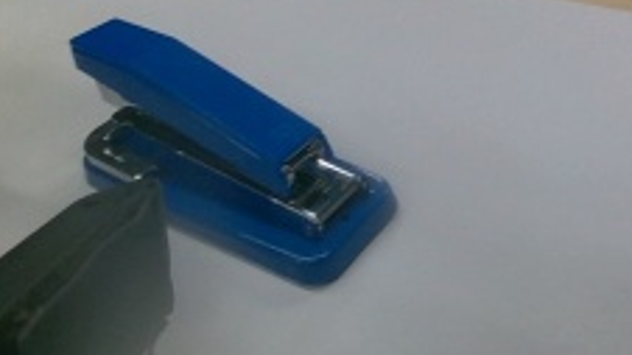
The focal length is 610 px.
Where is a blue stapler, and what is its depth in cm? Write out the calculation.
Pixel: (269, 197)
Endpoints: (182, 224), (253, 87)
Size in the image = √((253 − 182)² + (224 − 87)²) = 154 px
Physical size ≈ 5.6 cm
Distance from the camera = focal length × physical size / size in the image = 610 × 5.6 / 154 = 22.2 cm
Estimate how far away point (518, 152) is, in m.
0.240
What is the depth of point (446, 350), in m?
0.174
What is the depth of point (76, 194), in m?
0.249
